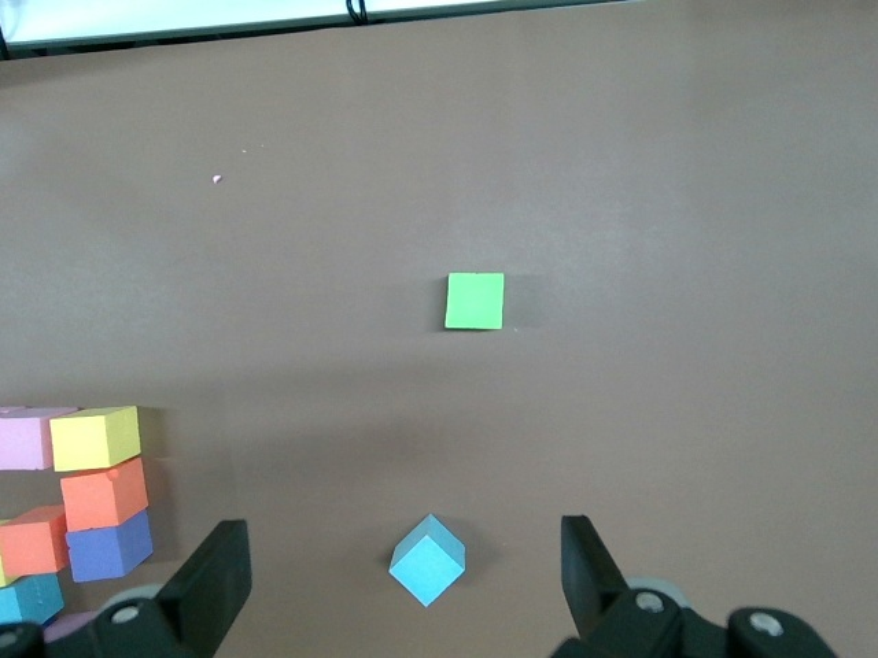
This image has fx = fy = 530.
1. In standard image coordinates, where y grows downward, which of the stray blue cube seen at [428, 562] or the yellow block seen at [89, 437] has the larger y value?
the stray blue cube
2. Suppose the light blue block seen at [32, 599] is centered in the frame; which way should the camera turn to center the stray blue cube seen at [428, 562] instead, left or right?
right
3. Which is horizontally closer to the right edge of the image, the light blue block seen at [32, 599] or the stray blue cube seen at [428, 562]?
the stray blue cube
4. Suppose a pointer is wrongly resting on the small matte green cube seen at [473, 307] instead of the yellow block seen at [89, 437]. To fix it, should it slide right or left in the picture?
left
